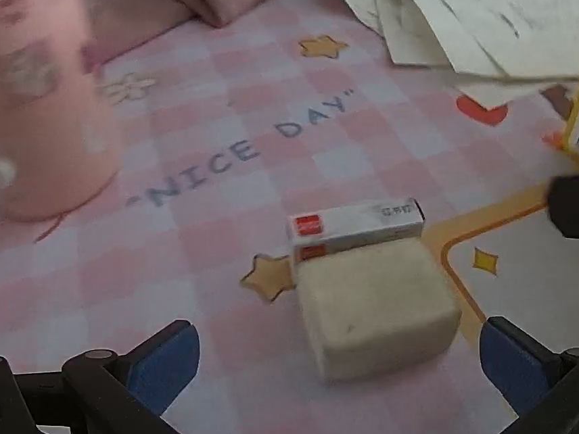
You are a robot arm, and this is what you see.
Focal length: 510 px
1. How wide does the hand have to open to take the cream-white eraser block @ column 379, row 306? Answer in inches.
2.2 inches
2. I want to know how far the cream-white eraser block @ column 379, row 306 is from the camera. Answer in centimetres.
17.7 centimetres
